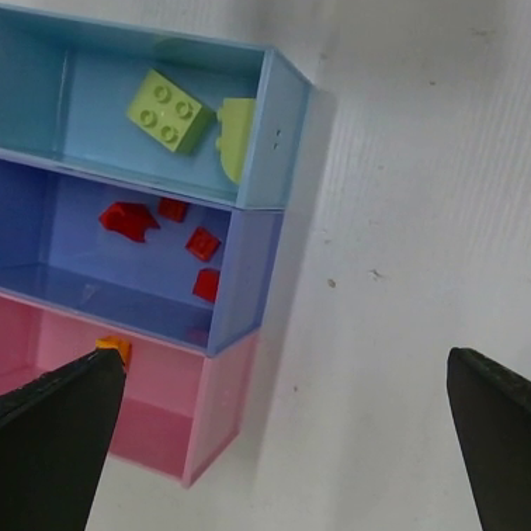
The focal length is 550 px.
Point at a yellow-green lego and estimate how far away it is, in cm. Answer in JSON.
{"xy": [167, 114], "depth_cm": 31.3}
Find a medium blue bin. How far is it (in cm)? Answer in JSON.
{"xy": [55, 79], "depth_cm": 34.1}
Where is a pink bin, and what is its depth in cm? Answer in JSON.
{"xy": [183, 398], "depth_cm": 36.1}
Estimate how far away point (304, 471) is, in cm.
34.9
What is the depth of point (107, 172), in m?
0.297
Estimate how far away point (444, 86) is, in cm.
29.5
